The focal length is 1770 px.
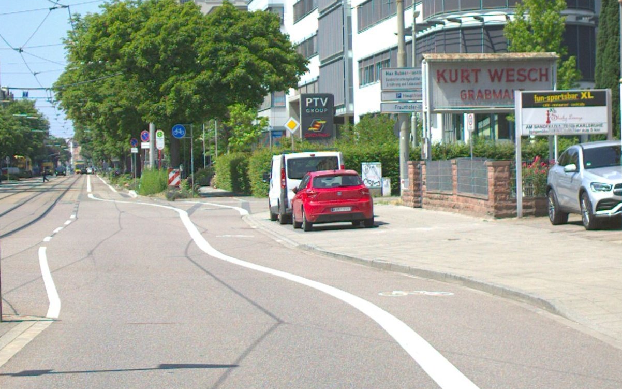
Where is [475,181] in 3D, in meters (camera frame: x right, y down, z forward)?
(4.26, -0.33, 45.98)

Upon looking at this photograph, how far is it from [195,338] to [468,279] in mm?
8637

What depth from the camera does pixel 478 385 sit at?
12.2m

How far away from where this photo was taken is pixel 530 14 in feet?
249

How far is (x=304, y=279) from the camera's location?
2435 cm

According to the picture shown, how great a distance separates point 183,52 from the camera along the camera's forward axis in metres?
79.6

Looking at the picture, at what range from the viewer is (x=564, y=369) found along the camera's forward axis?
13.4m

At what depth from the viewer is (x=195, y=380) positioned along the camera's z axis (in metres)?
12.5

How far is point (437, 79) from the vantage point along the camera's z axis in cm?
5941

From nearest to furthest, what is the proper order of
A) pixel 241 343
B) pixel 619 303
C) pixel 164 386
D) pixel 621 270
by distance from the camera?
pixel 164 386
pixel 241 343
pixel 619 303
pixel 621 270

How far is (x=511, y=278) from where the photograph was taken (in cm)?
2262

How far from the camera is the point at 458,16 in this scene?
78.0 metres

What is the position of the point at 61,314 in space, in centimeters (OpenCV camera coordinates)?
(-254, 122, 1804)

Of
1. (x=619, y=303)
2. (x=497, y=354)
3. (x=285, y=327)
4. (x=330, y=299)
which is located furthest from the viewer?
(x=330, y=299)

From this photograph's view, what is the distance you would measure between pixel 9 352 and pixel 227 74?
65333 mm

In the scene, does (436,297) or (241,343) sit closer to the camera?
(241,343)

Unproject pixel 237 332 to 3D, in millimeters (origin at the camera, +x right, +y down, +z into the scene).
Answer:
(-670, 1244, 16066)

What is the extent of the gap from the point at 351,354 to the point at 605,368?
216cm

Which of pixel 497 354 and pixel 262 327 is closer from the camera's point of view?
pixel 497 354

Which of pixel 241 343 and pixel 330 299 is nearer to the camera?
pixel 241 343

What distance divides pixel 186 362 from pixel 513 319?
4985mm

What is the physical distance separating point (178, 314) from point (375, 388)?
21.4 feet

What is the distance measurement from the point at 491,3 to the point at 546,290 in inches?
2239
